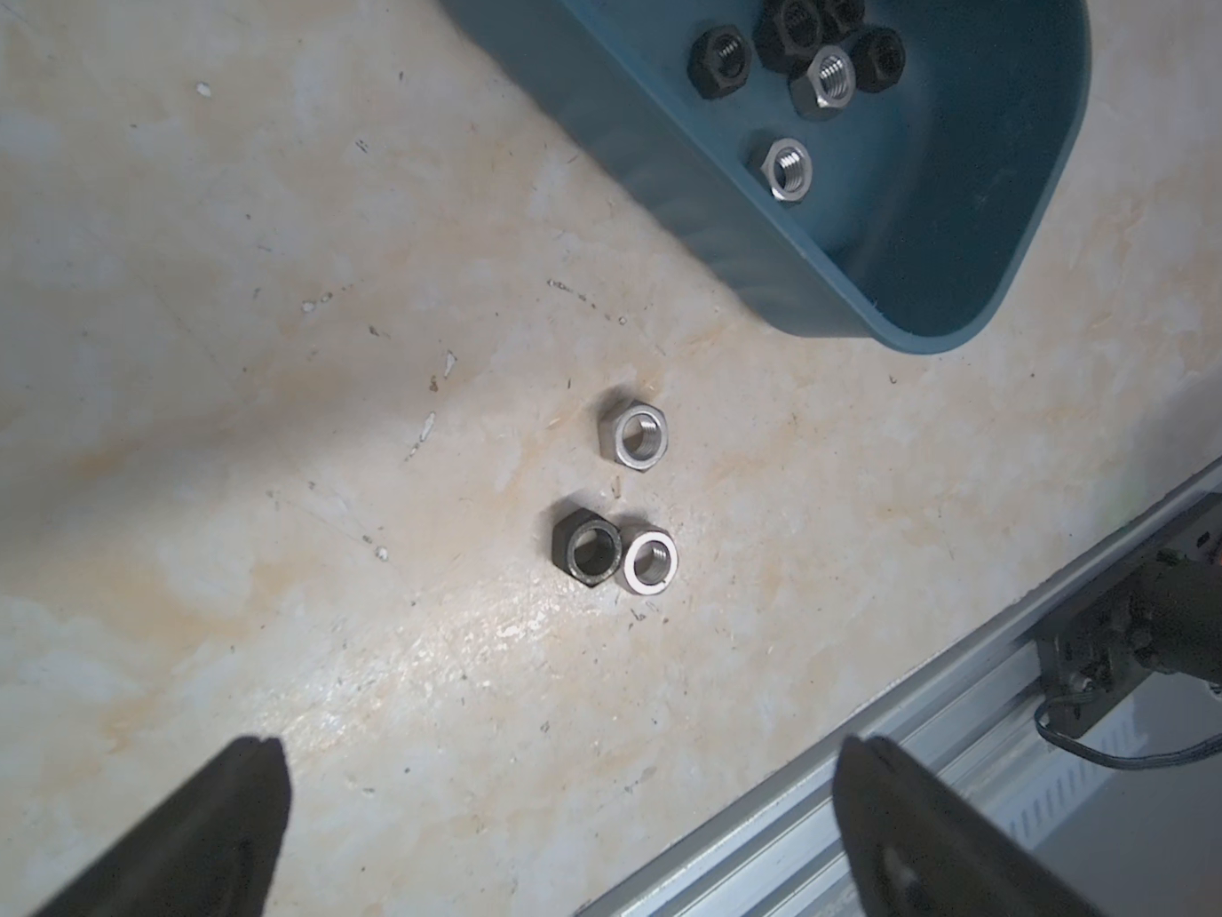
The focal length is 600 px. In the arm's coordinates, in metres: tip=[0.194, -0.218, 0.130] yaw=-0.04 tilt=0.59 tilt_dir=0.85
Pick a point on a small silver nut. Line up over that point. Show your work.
Small silver nut: pixel (632, 430)
Going straight down, the gripper lands at: (407, 564)
Error right in the image ~ 0.087 m
Error up in the image ~ 0.042 m
Image right, in the arm's axes = (cos(yaw), sin(yaw)) = (cos(-0.04), sin(-0.04)) = (0.999, -0.040)
Image up, in the arm's axes = (-sin(yaw), cos(yaw)) = (0.040, 0.999)
Move = error right * image right + error up * image up = 0.087 * (0.999, -0.040) + 0.042 * (0.040, 0.999) = (0.089, 0.038) m
New position = tip + move = (0.194, -0.218) + (0.089, 0.038) = (0.283, -0.180) m
Distance to move = sqrt(0.089**2 + 0.038**2) = 0.097 m
Already lined up (within 0.02 m)? 0.097 >= 0.02, so no
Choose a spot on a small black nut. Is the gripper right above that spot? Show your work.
Small black nut: pixel (721, 56)
Going straight down, the gripper lands at: (407, 564)
Error right in the image ~ 0.121 m
Error up in the image ~ 0.179 m
Image right, in the arm's axes = (cos(yaw), sin(yaw)) = (cos(-0.04), sin(-0.04)) = (0.999, -0.040)
Image up, in the arm's axes = (-sin(yaw), cos(yaw)) = (0.040, 0.999)
Move = error right * image right + error up * image up = 0.121 * (0.999, -0.040) + 0.179 * (0.040, 0.999) = (0.128, 0.174) m
New position = tip + move = (0.194, -0.218) + (0.128, 0.174) = (0.322, -0.044) m
Distance to move = sqrt(0.128**2 + 0.174**2) = 0.216 m
Lined up (within 0.02 m)? 0.216 >= 0.02, so no
